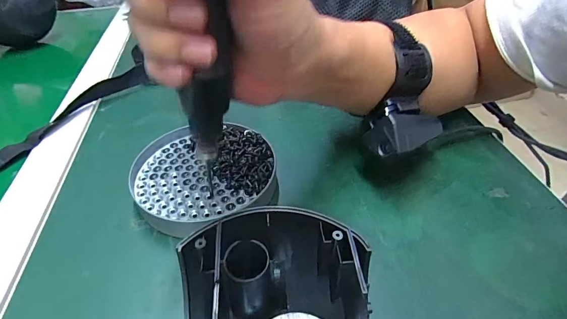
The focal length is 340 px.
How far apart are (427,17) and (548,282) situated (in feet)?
0.742

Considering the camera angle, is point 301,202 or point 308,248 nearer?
point 308,248

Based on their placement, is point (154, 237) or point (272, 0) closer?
point (272, 0)

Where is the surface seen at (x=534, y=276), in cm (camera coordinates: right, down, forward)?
(15.9, 7.4, 21.6)

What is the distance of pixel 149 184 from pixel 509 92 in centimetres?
32.8

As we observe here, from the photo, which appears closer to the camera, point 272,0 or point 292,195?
point 272,0

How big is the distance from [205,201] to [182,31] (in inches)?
5.41

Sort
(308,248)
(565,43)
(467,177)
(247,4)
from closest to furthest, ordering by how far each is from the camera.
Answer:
(247,4), (308,248), (565,43), (467,177)

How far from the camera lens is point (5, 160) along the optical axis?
1.003 ft

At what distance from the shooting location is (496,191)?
0.272 m

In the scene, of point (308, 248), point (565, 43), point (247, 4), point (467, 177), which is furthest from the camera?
point (467, 177)

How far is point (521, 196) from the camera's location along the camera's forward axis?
10.59 inches

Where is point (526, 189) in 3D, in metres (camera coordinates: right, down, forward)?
(0.197, 0.024, 0.276)

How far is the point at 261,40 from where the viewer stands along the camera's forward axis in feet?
0.525

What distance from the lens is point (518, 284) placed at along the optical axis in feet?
0.695

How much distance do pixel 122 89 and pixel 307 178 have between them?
9.76 inches

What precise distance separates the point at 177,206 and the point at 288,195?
3.39 inches

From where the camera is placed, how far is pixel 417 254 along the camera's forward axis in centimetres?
23.2

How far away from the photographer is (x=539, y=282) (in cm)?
21.2

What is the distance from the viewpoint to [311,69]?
0.193 m

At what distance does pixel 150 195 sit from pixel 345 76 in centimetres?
17.0

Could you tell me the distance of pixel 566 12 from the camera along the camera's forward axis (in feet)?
0.732

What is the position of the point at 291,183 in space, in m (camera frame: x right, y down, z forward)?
(0.007, 0.020, 0.281)
